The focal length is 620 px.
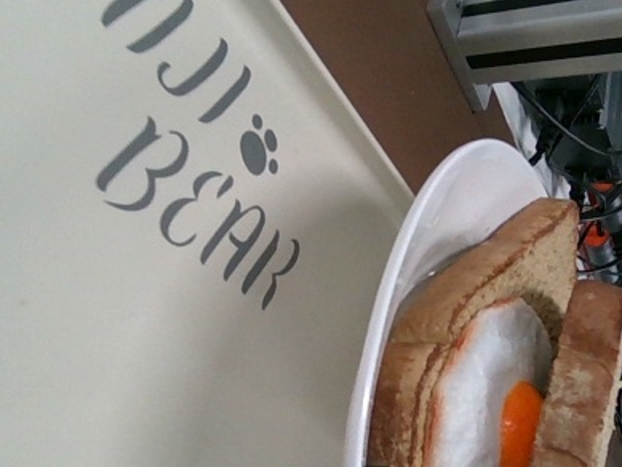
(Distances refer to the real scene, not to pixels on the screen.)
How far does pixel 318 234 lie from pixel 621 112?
434mm

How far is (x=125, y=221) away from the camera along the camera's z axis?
0.169 m

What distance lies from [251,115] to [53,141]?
0.235 feet

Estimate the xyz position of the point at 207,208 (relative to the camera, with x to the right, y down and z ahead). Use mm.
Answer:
(-31, -7, 193)

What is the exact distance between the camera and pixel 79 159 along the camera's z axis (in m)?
0.159

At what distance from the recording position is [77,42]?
0.522ft

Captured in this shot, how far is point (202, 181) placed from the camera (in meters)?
0.192

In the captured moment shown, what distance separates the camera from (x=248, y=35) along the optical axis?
20.9 cm

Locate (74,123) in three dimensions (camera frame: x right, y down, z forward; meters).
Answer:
(-0.056, -0.026, 0.158)

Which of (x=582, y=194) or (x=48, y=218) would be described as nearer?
(x=48, y=218)

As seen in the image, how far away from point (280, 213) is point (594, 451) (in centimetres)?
12.7

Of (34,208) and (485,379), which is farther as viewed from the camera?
(485,379)

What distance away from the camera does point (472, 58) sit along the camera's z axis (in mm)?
344

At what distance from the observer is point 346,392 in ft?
0.831

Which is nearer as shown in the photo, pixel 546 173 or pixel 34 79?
pixel 34 79

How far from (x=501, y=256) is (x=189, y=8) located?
122mm

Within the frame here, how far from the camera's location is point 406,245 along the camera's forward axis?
0.511 feet

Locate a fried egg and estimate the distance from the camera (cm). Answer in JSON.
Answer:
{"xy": [486, 423], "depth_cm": 17.5}
